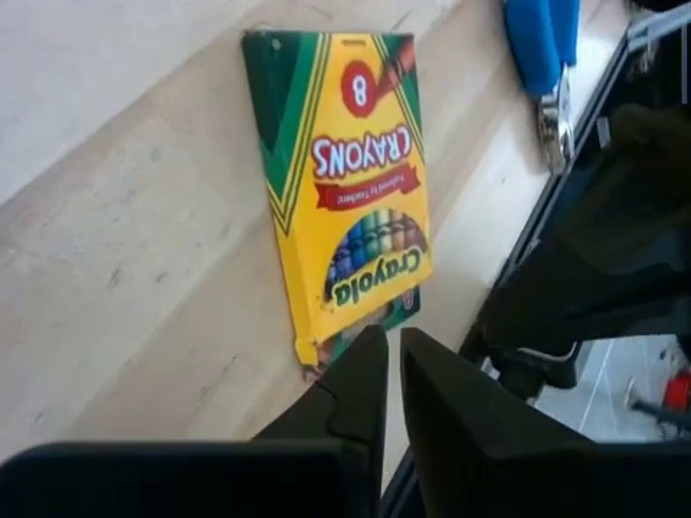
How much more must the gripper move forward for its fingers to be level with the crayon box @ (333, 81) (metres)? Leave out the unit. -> 0.062
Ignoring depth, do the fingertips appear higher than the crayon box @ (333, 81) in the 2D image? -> no
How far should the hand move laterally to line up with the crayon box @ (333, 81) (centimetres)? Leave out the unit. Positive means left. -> 1.6
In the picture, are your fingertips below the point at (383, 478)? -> no
